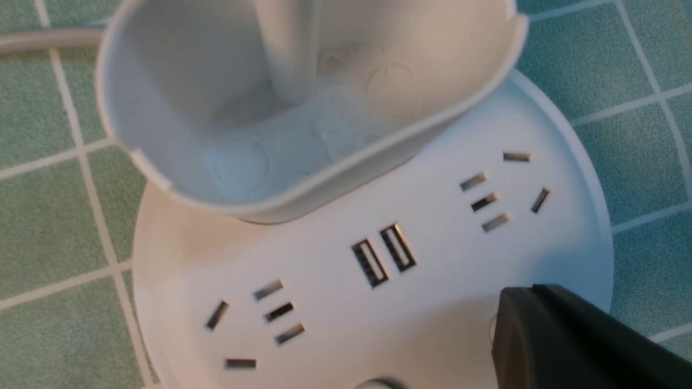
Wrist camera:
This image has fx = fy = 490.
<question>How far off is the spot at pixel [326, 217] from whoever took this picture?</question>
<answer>6.0 inches</answer>
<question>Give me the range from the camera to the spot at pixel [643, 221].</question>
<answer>7.6 inches</answer>
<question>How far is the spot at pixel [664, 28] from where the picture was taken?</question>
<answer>7.8 inches</answer>
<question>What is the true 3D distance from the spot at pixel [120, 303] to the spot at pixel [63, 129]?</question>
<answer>2.4 inches</answer>
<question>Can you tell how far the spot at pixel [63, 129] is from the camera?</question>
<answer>6.4 inches</answer>
